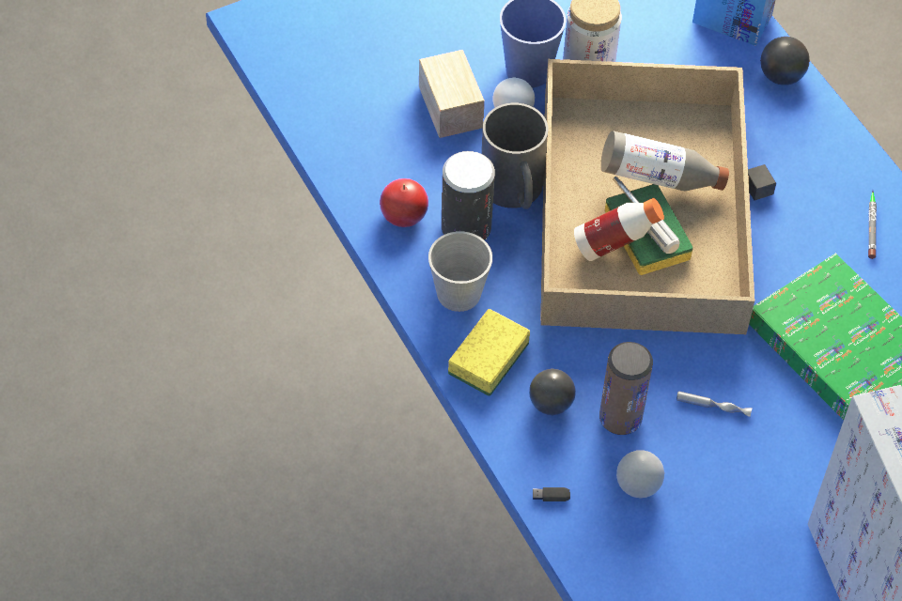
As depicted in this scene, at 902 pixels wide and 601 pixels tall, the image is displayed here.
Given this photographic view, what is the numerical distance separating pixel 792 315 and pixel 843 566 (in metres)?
0.36

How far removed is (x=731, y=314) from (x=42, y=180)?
5.441 feet

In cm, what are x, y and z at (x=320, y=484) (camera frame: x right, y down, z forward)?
(-21.8, 30.8, 337.2)

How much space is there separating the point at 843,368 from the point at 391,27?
812 millimetres

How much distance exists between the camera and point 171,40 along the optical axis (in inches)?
154.44

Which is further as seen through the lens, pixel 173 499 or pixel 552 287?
pixel 173 499

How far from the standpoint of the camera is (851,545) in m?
2.26

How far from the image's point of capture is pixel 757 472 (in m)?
2.43

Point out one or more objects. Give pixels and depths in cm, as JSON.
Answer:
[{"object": "USB stick", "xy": [552, 494], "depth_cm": 239.6}, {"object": "mug", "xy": [516, 153], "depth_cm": 255.5}]

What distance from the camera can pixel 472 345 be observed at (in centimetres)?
249.1

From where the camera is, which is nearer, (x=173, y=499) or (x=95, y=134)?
(x=173, y=499)

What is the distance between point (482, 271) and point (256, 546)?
3.107 ft

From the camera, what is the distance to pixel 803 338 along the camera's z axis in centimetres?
249.9

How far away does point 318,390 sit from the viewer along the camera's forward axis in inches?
136.87

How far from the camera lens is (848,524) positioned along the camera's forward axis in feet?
7.38

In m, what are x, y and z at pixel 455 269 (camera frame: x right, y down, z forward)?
(0.005, -0.039, 2.573)

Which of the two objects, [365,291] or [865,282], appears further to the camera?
[365,291]

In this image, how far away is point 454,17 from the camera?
283.8 cm
